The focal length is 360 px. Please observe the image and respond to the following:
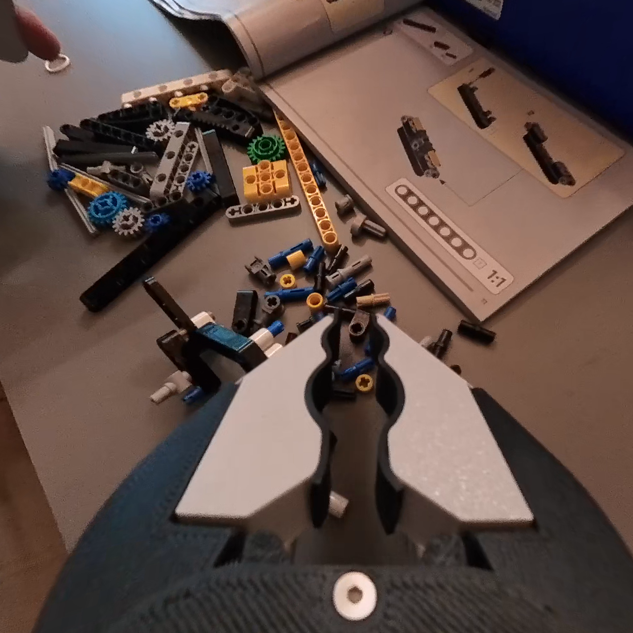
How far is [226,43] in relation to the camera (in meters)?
0.268

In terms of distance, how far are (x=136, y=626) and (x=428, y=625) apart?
1.50 inches

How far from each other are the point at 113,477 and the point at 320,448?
12.5 cm

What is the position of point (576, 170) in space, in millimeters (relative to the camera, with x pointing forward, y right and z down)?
(175, 134, -73)

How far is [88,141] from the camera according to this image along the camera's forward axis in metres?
0.239

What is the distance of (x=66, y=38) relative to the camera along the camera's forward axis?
299 millimetres

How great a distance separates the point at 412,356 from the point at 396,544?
0.255 ft

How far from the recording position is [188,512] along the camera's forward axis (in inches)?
2.54

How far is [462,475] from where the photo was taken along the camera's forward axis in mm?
65

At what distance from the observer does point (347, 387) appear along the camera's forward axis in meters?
0.154

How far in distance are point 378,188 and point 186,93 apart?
145 millimetres

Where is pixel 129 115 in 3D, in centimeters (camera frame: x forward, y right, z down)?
(24.1, -10.8, -11.7)

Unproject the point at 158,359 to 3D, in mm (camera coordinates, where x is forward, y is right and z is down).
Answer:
(177, -72, 22)

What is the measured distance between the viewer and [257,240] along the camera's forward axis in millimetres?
196

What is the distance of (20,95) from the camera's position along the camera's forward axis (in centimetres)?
28.0

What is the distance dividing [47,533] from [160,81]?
26.5 centimetres

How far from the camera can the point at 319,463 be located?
71 millimetres
